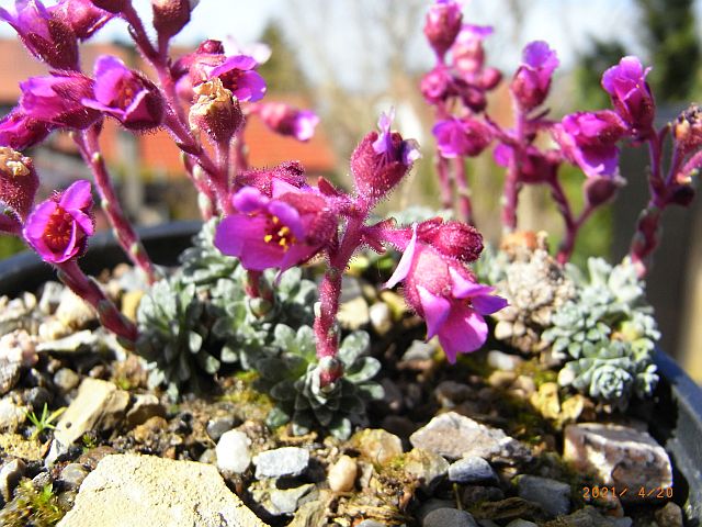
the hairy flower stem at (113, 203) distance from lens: 14.0 centimeters
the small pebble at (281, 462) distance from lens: 12.3 centimeters
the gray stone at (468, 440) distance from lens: 13.0 centimeters
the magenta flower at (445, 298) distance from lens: 10.7 centimeters
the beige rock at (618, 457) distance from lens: 13.2 centimeters
